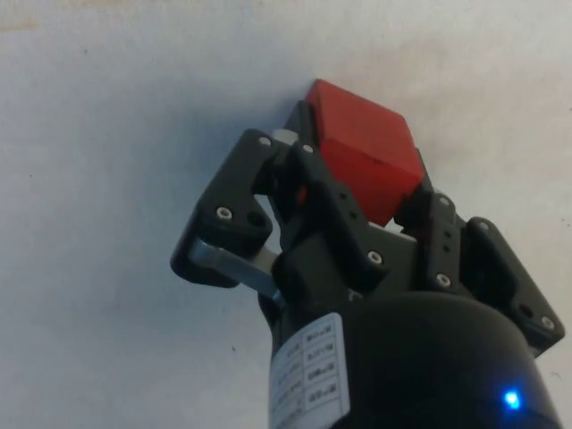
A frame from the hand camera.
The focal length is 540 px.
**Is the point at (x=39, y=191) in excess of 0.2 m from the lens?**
Yes

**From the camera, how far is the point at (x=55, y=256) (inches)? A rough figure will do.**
Approximately 13 in

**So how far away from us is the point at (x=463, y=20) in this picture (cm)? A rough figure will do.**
Approximately 24 cm

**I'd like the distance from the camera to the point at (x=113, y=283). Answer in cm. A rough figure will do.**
Approximately 34 cm

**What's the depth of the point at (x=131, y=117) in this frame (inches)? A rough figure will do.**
Approximately 10 in

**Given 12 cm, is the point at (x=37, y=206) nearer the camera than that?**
No

